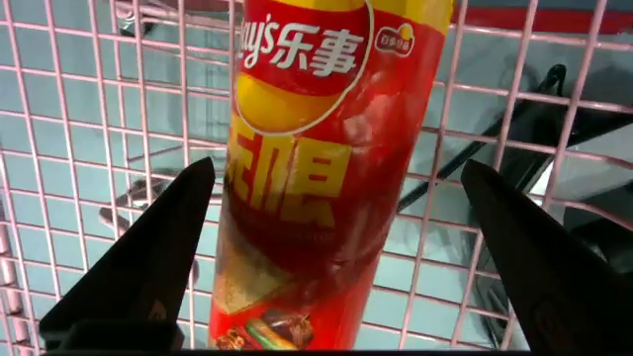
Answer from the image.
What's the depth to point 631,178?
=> 50.3 centimeters from the camera.
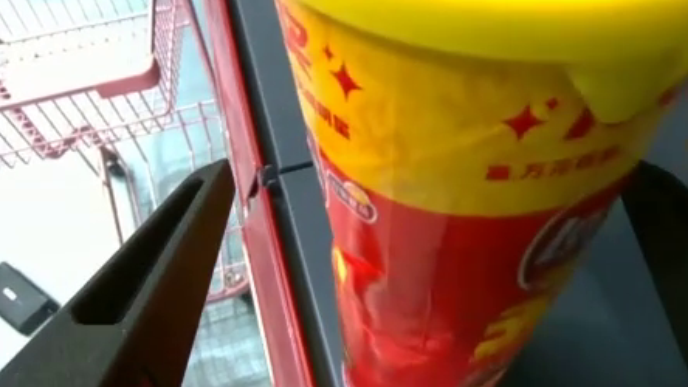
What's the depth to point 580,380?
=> 21.7 centimeters from the camera.
